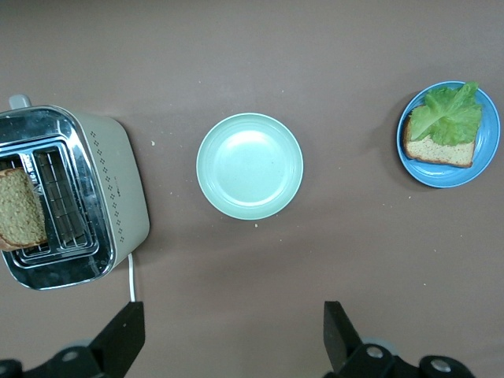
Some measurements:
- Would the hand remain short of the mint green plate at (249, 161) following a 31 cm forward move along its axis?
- yes
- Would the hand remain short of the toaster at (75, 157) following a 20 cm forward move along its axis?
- yes
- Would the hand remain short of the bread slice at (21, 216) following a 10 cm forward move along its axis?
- yes
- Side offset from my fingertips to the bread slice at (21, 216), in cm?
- Should be 30.1 cm left.
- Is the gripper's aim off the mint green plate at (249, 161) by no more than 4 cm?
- no
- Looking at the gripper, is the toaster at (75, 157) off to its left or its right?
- Pretty sure it's left.
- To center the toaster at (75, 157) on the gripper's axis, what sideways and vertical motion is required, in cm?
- It's 22.7 cm left and 8.8 cm up.
